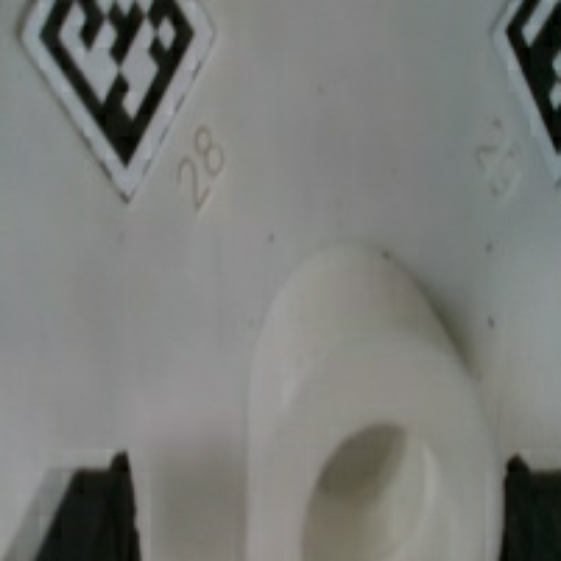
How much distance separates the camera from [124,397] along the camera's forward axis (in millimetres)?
90

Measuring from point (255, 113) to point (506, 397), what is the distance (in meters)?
0.064

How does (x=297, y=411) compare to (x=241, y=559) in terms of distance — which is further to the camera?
(x=241, y=559)

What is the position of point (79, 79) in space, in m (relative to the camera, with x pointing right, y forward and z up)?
(-0.035, 0.077, 0.020)

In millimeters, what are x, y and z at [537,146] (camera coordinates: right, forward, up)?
(49, 83, 14)

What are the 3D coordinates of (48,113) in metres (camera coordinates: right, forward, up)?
(-0.041, 0.078, 0.017)

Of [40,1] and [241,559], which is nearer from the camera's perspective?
[40,1]

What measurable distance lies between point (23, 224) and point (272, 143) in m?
0.046

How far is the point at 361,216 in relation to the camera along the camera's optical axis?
84 millimetres

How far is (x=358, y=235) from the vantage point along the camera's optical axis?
0.085m

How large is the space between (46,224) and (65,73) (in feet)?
0.054

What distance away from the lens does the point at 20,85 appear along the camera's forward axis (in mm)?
77

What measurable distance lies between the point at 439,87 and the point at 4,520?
0.331ft

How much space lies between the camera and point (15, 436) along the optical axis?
0.091 metres

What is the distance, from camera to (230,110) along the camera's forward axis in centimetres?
7.9

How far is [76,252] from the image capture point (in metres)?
0.084

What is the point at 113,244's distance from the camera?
84 mm

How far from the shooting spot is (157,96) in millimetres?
79

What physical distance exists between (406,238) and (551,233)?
1.16 inches

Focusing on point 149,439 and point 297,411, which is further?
point 149,439
